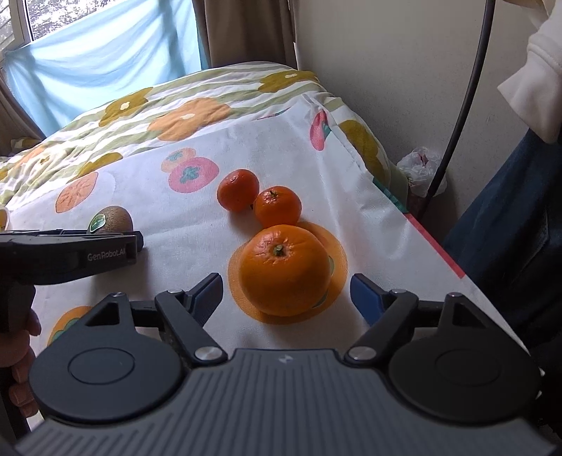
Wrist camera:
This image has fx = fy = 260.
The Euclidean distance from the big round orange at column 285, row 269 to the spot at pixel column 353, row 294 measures 3.6 centimeters.
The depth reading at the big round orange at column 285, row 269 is 12.5 centimeters.
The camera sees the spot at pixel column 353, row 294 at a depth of 12.1 centimeters.
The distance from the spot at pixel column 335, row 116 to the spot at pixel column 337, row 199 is 49.8 centimeters.
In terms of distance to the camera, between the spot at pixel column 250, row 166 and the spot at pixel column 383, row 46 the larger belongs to the spot at pixel column 383, row 46.
